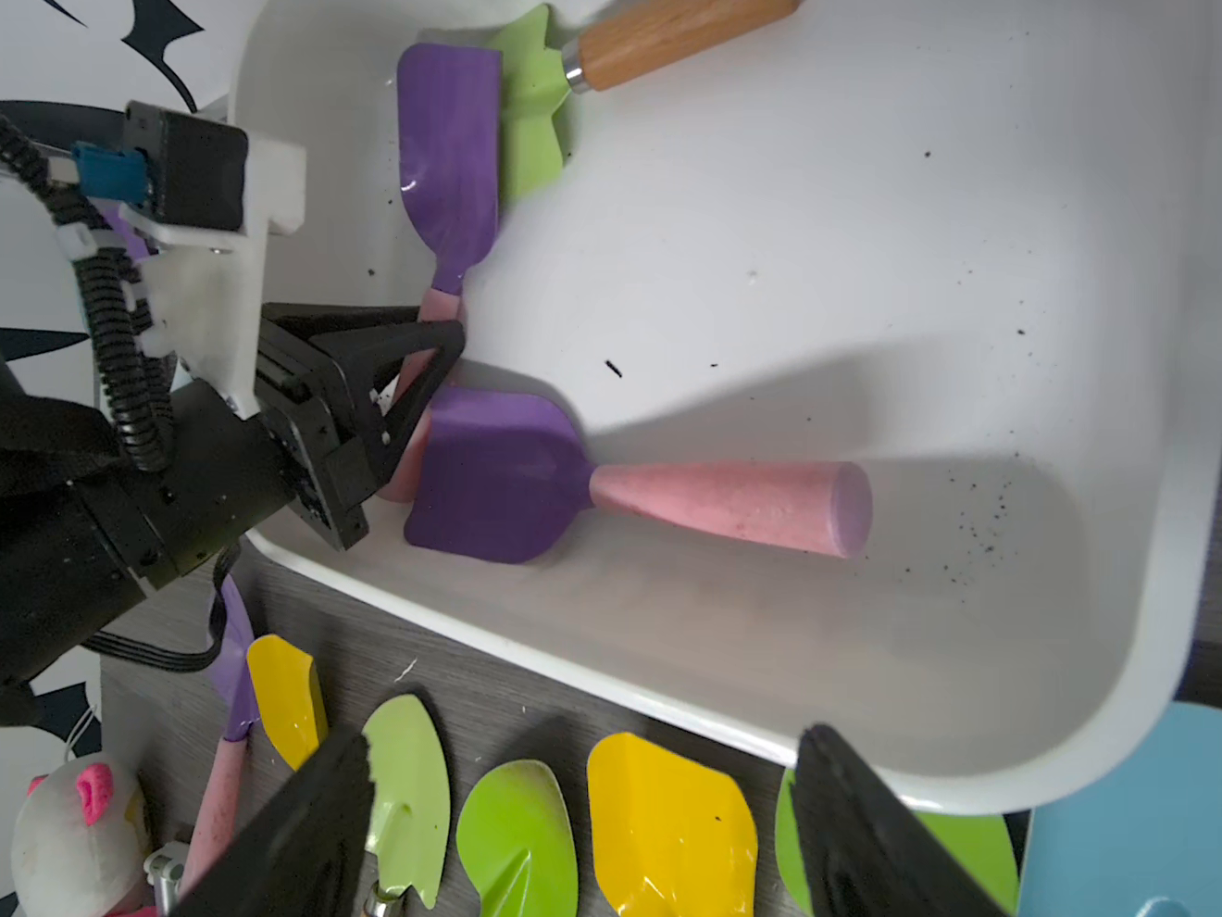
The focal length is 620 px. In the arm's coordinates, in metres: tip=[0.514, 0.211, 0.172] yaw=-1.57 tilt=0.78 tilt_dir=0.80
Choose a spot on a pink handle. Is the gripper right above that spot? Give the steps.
Pink handle: pixel (737, 505)
Where the gripper would land: (838, 580)
Error right in the picture ≈ -0.026 m
Error up in the picture ≈ 0.024 m
Picture right, in the arm's axes = (cos(yaw), sin(yaw)) = (cos(-1.57), sin(-1.57)) = (0.001, -1.000)
Picture up, in the arm's axes = (-sin(yaw), cos(yaw)) = (1.000, 0.001)
Move = error right × picture right + error up × picture up = -0.026 × (0.001, -1.000) + 0.024 × (1.000, 0.001) = (0.024, 0.026) m
New position = tip + move = (0.514, 0.211) + (0.024, 0.026) = (0.538, 0.237) m
Distance to move = √(0.024² + 0.026²) = 0.035 m
Lined up (within 0.02 m)? 0.035 ≥ 0.02, so no
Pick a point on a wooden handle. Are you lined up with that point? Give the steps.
Wooden handle: pixel (682, 16)
Where the gripper would land: (838, 580)
Error right in the picture ≈ -0.043 m
Error up in the picture ≈ 0.184 m
Picture right, in the arm's axes = (cos(yaw), sin(yaw)) = (cos(-1.57), sin(-1.57)) = (0.001, -1.000)
Picture up, in the arm's axes = (-sin(yaw), cos(yaw)) = (1.000, 0.001)
Move = error right × picture right + error up × picture up = -0.043 × (0.001, -1.000) + 0.184 × (1.000, 0.001) = (0.184, 0.043) m
New position = tip + move = (0.514, 0.211) + (0.184, 0.043) = (0.698, 0.254) m
Distance to move = √(0.184² + 0.043²) = 0.189 m
Lined up (within 0.02 m)? 0.189 ≥ 0.02, so no
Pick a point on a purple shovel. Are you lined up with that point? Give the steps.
Purple shovel: pixel (452, 148)
Where the gripper would land: (838, 580)
Error right in the picture ≈ -0.160 m
Error up in the picture ≈ 0.167 m
Picture right, in the arm's axes = (cos(yaw), sin(yaw)) = (cos(-1.57), sin(-1.57)) = (0.001, -1.000)
Picture up, in the arm's axes = (-sin(yaw), cos(yaw)) = (1.000, 0.001)
Move = error right × picture right + error up × picture up = -0.160 × (0.001, -1.000) + 0.167 × (1.000, 0.001) = (0.167, 0.160) m
New position = tip + move = (0.514, 0.211) + (0.167, 0.160) = (0.681, 0.371) m
Distance to move = √(0.167² + 0.160²) = 0.231 m
Lined up (within 0.02 m)? 0.231 ≥ 0.02, so no
